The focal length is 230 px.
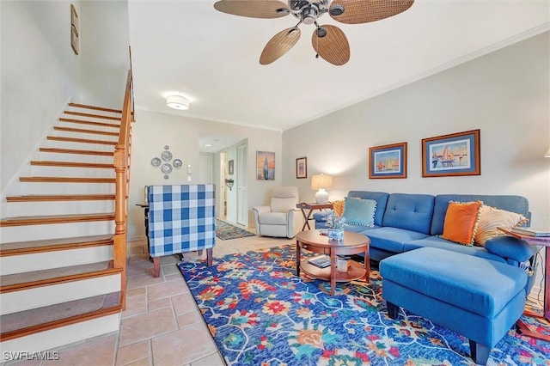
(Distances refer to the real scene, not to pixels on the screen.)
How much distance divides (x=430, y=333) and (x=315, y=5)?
2.32 meters

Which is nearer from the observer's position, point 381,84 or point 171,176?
point 381,84

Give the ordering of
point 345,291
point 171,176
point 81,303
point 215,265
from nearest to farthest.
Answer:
point 81,303 → point 345,291 → point 215,265 → point 171,176

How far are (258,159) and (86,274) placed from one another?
4195 mm

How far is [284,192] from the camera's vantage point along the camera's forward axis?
16.0 ft

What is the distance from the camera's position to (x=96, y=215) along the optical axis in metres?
2.17

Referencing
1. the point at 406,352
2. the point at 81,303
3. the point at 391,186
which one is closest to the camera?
the point at 406,352

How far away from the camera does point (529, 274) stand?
179 cm

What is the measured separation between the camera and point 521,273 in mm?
1517

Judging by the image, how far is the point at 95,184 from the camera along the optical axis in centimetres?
256

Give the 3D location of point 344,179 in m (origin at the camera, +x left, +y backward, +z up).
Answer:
(-1.25, -4.14, 0.05)

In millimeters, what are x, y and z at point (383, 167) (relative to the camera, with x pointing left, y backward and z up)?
(-1649, -3469, 228)

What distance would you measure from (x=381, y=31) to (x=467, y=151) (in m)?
1.69

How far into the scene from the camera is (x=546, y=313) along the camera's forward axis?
5.47ft

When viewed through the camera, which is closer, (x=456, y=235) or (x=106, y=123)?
(x=456, y=235)

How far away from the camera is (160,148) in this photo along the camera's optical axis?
4.42 metres

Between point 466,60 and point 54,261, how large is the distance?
443cm

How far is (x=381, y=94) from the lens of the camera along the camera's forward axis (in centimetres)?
352

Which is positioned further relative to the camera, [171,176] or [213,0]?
[171,176]

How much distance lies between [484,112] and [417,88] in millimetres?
861

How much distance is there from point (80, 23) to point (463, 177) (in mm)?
6890

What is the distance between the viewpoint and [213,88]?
338 cm

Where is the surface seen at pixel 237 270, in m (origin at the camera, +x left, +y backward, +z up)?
(0.44, -2.71, -1.04)
